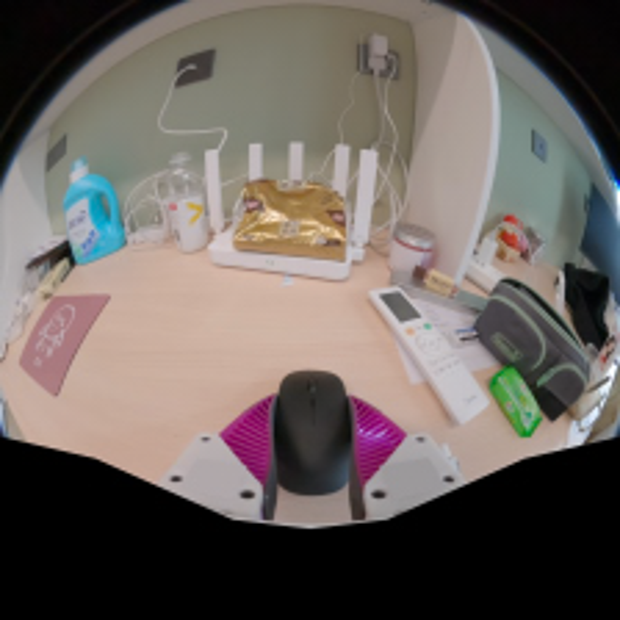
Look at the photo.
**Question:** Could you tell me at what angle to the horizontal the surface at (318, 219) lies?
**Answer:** 62°

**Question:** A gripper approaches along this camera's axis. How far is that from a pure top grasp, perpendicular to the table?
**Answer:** 49°

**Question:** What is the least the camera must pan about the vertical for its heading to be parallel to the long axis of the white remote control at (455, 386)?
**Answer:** 23°

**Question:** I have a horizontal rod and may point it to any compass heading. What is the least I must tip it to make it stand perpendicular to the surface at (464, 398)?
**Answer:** 87°

